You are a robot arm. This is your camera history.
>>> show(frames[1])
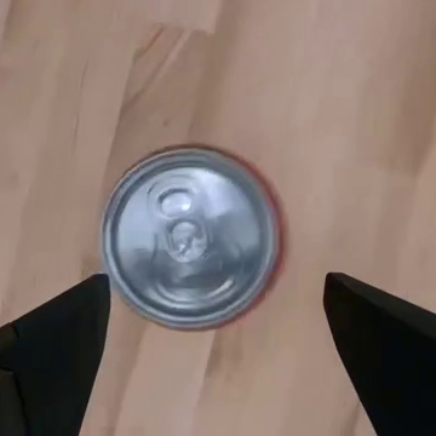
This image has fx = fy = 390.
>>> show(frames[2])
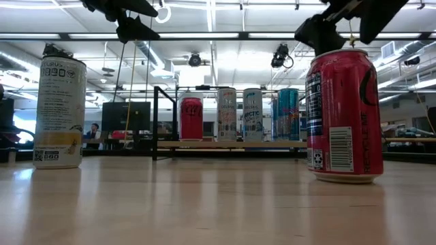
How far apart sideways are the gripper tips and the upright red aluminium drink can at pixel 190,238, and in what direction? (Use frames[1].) left by 0.7 cm
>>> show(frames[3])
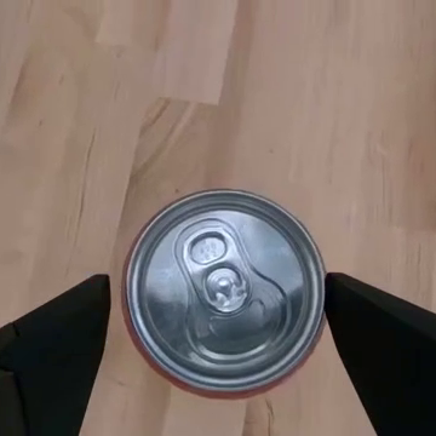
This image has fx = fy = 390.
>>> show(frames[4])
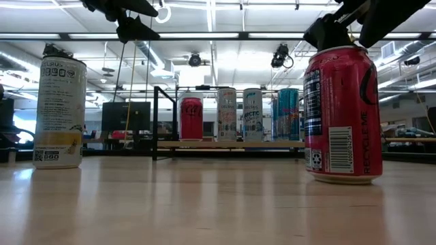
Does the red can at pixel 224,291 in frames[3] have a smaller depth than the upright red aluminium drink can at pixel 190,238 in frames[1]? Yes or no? yes
